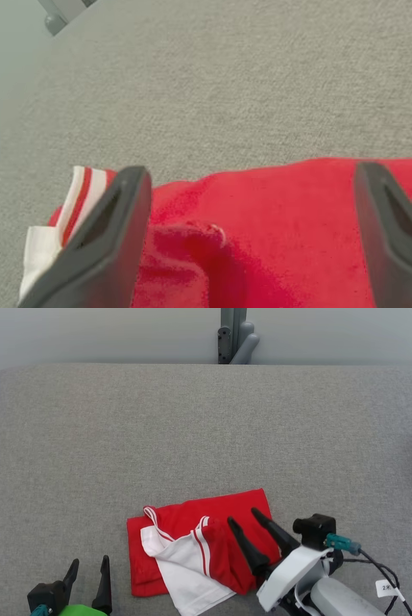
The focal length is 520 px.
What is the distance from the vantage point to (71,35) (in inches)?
21.71

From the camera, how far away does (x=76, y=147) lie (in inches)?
13.84

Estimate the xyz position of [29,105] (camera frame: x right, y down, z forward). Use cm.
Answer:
(-15.3, -4.2, 45.5)

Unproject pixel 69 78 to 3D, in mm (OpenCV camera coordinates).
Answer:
(-119, -66, 455)

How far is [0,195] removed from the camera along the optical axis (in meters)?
0.366

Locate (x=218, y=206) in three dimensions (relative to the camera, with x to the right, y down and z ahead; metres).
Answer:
(0.005, 0.022, 0.215)

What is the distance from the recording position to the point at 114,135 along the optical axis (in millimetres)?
336

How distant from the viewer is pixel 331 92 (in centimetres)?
25.1

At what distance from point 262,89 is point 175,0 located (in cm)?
21.1

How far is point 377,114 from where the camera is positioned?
224mm

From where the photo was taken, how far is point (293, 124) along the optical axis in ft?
0.817

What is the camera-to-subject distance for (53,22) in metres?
1.129

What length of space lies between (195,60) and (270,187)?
16.2cm

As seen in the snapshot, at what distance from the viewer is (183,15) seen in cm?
42.5
